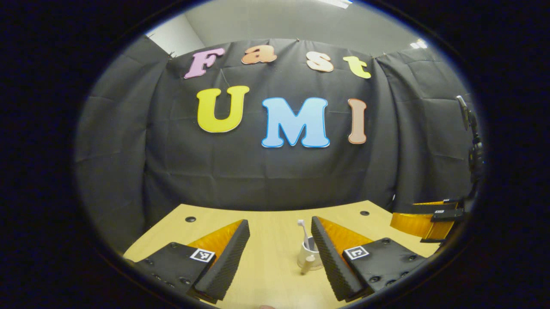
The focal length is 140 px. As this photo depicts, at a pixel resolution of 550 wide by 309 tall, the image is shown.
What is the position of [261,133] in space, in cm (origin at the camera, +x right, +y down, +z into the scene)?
(-7.4, -14.3, 64.5)

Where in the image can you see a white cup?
(308,257)

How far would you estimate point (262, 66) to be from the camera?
1.971 ft

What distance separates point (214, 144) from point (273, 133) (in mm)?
304

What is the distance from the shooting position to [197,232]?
42.3 centimetres

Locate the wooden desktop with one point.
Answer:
(270, 266)

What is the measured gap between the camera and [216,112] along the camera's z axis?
625 mm

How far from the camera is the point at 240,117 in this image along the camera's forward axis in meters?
0.631

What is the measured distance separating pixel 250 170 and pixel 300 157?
0.834 ft

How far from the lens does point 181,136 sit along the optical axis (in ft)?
2.044

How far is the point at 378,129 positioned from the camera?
611 mm

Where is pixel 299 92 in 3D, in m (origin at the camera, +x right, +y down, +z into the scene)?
(0.116, -0.393, 0.621)

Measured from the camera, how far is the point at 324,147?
65.9cm

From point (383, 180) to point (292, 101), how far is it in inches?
28.38

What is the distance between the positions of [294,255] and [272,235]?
13.4 cm

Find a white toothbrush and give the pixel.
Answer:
(306, 237)

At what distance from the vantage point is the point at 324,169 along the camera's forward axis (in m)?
0.671
